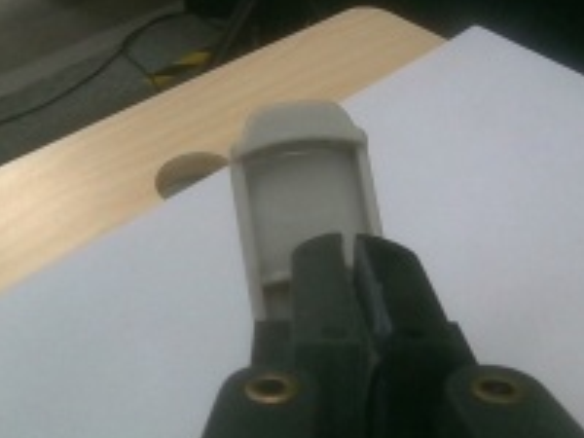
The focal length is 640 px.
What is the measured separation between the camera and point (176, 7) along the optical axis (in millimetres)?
1897

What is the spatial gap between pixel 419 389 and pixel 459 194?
0.28m

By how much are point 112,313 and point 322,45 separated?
290 mm

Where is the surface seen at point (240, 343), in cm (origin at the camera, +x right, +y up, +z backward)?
(-2.2, -5.3, -26.6)

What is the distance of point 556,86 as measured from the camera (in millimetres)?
425

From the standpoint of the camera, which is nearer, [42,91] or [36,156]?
[36,156]

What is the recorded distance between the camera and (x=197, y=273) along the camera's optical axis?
29.3cm

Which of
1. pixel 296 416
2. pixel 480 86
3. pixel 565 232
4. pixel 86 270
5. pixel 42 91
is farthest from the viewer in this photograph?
pixel 42 91

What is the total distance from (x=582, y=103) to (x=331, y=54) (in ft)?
0.58

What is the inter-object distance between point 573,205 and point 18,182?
12.07 inches

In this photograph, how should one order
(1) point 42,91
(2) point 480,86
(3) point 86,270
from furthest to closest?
(1) point 42,91 > (2) point 480,86 > (3) point 86,270

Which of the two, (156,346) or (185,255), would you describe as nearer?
(156,346)

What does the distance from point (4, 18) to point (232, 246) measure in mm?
1766

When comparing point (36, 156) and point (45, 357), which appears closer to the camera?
point (45, 357)

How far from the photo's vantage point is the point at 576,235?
32.7 centimetres

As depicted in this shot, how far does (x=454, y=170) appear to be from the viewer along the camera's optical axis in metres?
0.36

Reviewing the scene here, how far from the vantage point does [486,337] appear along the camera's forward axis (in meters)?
0.28

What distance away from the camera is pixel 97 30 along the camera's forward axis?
69.88 inches

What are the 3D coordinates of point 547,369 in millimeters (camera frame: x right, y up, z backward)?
(109, -64, -267)

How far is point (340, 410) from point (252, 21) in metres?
1.49

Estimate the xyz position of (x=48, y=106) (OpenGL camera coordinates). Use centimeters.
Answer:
(-58.6, 26.9, -152.9)

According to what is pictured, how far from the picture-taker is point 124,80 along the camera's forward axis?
1.63m

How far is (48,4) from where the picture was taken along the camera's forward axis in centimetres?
185.3
